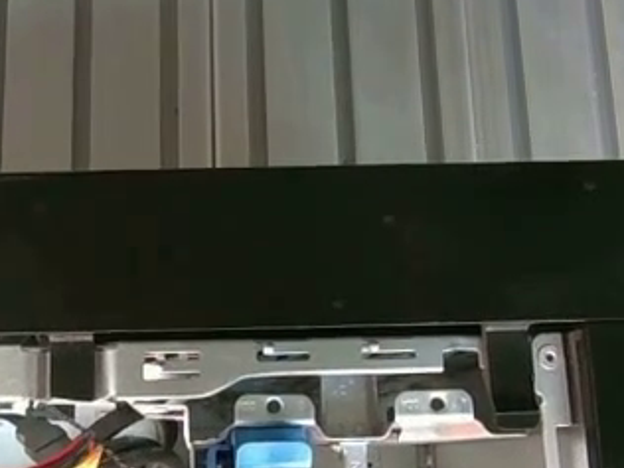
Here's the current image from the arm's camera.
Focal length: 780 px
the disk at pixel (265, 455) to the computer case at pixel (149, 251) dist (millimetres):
50
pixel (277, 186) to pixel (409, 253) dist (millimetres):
31
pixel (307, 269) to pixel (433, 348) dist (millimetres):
32
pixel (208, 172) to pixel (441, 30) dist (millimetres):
251
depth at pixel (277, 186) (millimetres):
169
